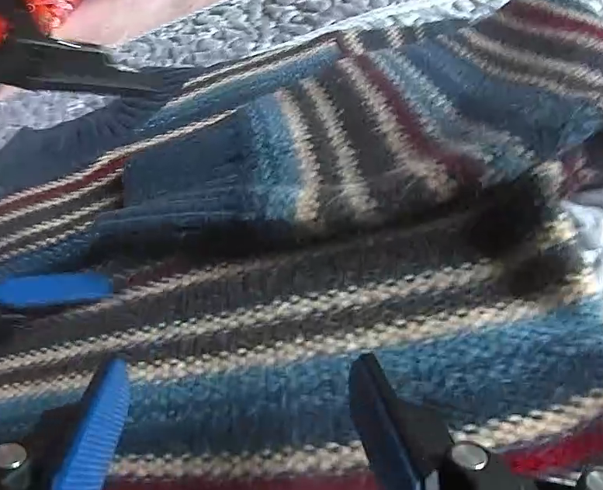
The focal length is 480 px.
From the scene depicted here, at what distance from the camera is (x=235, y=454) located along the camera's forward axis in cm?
14.9

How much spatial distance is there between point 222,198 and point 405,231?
0.273 feet

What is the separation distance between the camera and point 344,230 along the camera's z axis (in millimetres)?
194

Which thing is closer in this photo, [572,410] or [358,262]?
[572,410]

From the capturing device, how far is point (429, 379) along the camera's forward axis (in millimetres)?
147

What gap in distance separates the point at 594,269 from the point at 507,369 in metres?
0.058

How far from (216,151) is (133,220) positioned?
0.057 m

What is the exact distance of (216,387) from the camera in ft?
0.550

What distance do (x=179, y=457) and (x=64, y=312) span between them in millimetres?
102

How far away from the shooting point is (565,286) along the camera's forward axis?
148 millimetres

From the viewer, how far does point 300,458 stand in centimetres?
14.3

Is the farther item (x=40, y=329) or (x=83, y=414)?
(x=40, y=329)

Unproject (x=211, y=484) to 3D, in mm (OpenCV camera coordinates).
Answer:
(-28, 80, 144)

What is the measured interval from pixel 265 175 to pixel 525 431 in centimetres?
15.1

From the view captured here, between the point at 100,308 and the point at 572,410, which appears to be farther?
the point at 100,308

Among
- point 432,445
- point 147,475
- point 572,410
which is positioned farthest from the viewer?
point 147,475

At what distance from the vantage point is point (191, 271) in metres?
0.207

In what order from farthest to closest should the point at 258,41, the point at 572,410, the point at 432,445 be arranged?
1. the point at 258,41
2. the point at 572,410
3. the point at 432,445

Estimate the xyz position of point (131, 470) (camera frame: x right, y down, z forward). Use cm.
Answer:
(-6.0, 8.2, 15.2)

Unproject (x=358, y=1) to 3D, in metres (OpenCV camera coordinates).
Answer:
(0.053, -0.206, 0.368)

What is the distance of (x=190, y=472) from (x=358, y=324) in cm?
7.9

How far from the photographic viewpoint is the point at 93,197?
0.262 m

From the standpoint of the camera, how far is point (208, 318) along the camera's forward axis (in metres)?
0.188
